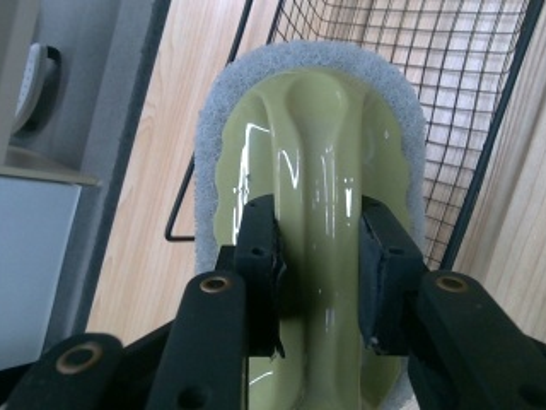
Q1. How do the scrubber at (x=314, y=128) and the surface at (x=36, y=311) compare, which is closer to the camera?
(A) the surface at (x=36, y=311)
(B) the scrubber at (x=314, y=128)
A1. B

Q2. In terms of distance to the camera, which is greater: the surface at (x=101, y=62) or the surface at (x=355, y=175)?
(A) the surface at (x=101, y=62)
(B) the surface at (x=355, y=175)
A2. A

Q3. What's the depth to the surface at (x=183, y=28)?
(A) 0.199 meters
(B) 0.395 meters
A3. B

Q4. Could you work out the distance between the surface at (x=36, y=311) and the scrubber at (x=314, y=128)?
(A) 5.360 meters
(B) 1.595 meters
(C) 9.825 meters
(D) 2.924 meters
A4. B

Q5. Please tell me the depth of the surface at (x=238, y=315) as seen from the camera.
(A) 0.064 meters
(B) 0.037 meters
(C) 0.022 meters
A5. A

